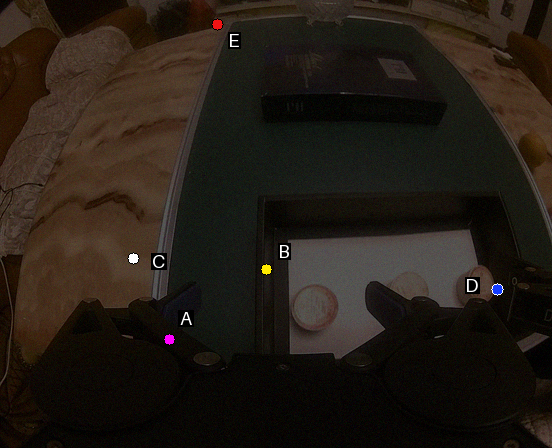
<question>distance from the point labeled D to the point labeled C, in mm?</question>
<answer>425 millimeters</answer>
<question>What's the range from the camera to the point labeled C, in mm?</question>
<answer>275 millimeters</answer>
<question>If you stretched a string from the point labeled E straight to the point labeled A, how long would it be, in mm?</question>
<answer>2002 millimeters</answer>
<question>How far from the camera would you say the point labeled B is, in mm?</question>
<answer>205 millimeters</answer>
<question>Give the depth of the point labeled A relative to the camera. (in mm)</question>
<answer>68 millimeters</answer>
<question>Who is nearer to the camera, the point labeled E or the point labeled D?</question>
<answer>the point labeled D</answer>
